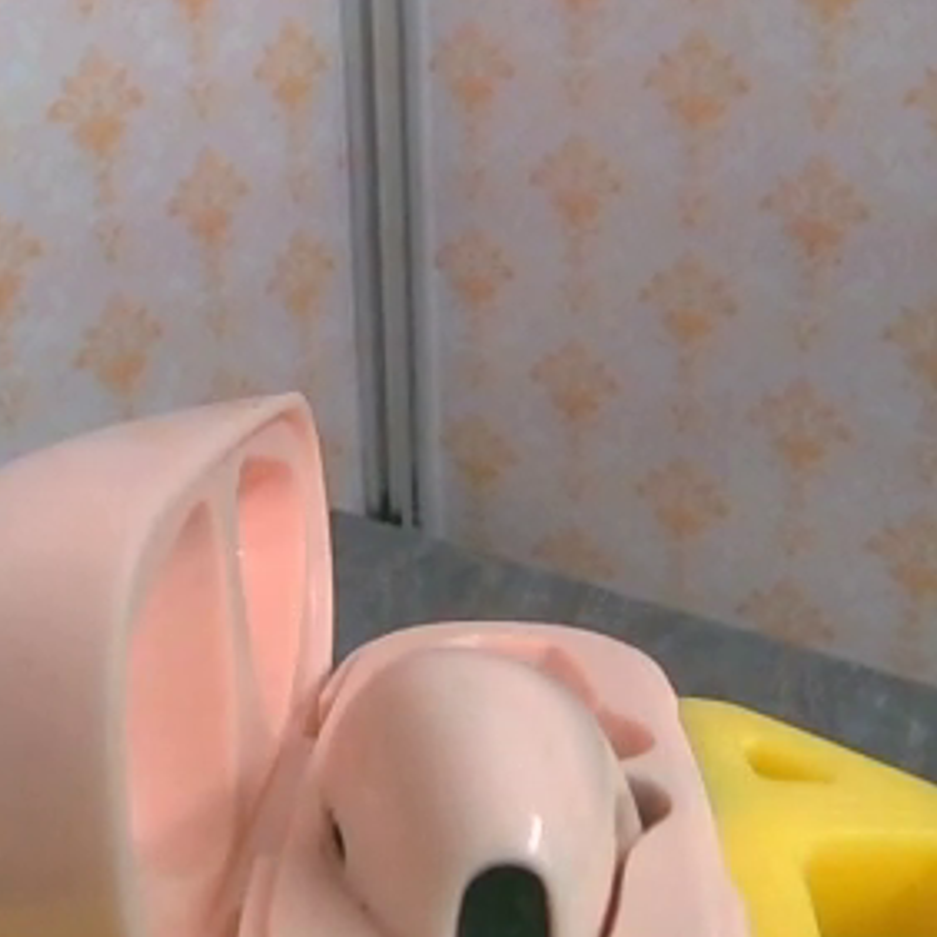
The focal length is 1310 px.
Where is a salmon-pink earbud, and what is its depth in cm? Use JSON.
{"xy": [473, 779], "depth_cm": 6.4}
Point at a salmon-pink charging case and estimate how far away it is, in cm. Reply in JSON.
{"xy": [127, 752], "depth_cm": 5.6}
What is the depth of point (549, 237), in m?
0.777
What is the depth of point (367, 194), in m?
0.807
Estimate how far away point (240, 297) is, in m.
0.745
